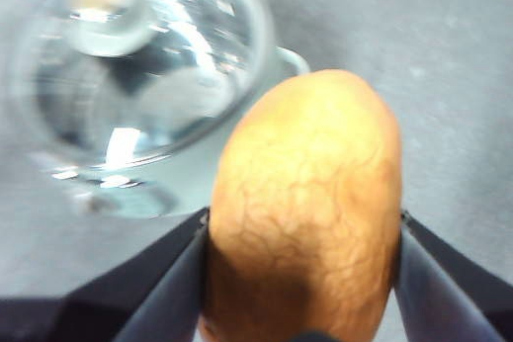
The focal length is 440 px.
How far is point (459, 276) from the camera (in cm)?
9.2
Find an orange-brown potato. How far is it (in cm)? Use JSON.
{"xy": [304, 216], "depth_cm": 9.4}
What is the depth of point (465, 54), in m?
0.503
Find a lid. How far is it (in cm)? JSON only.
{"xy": [168, 69], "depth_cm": 49.8}
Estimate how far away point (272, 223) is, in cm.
9.4
